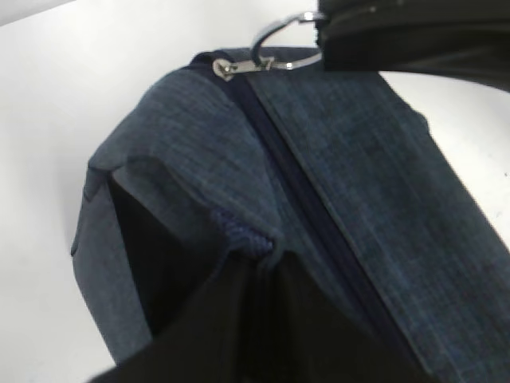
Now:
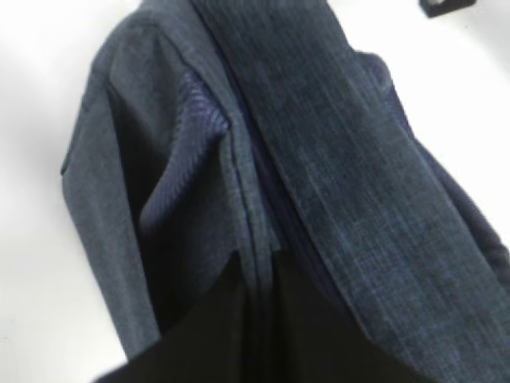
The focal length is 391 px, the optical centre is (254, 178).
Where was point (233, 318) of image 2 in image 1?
on the gripper
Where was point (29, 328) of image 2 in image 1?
out of view
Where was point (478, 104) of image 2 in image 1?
out of view
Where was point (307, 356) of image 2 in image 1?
on the gripper
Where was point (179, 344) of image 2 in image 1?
on the gripper
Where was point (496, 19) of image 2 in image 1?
out of view
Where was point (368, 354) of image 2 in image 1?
on the gripper
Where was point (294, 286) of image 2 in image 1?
on the gripper
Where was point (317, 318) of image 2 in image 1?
on the gripper
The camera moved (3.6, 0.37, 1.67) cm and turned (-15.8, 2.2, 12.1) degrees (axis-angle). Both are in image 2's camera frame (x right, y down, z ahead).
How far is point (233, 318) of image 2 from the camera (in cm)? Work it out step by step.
Match in image 1: it moves with the camera, so can't triangulate
Depth ~ 7.9 cm
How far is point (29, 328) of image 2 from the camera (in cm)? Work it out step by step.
Match in image 1: out of view, so can't triangulate
Depth ~ 23.0 cm
